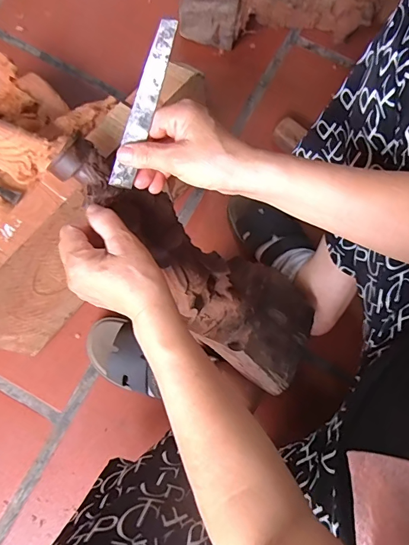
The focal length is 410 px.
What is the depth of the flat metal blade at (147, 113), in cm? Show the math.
Edge pixels: (171, 19), (119, 188)
Physical size ~ 14.8 cm
Apparent size = sqrt((171 - 119)**2 + (188 - 19)**2) = 177 px
Distance from the camera = focal length * physical size / apparent size = 410 * 14.8 / 177 = 34.3 cm
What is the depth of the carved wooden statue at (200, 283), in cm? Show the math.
Edge pixels: (50, 170), (303, 350)
Physical size ~ 35.2 cm
Apparent size = sqrt((303 - 50)**2 + (350 - 170)**2) = 310 px
Distance from the camera = focal length * physical size / apparent size = 410 * 35.2 / 310 = 46.6 cm
